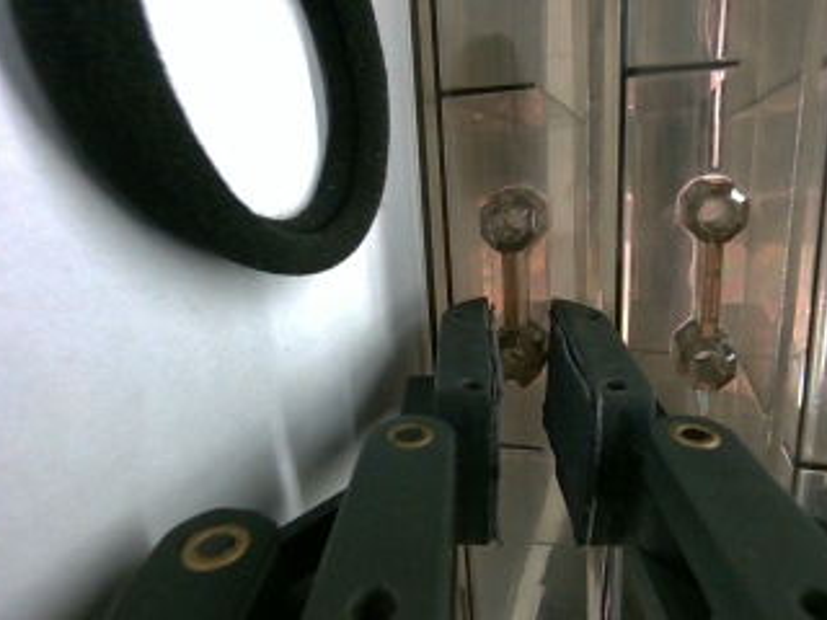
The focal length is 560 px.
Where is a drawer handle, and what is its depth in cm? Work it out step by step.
Pixel: (512, 275)
Edge pixels: (514, 187), (514, 381)
Apparent span = 381 − 187 = 194 px
Actual span ≈ 3.2 cm
Depth = focal length × actual span / apparent span = 560 × 3.2 / 194 = 9.2 cm
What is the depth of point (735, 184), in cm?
9.3
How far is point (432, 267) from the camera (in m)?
0.11
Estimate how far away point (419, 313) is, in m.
0.11
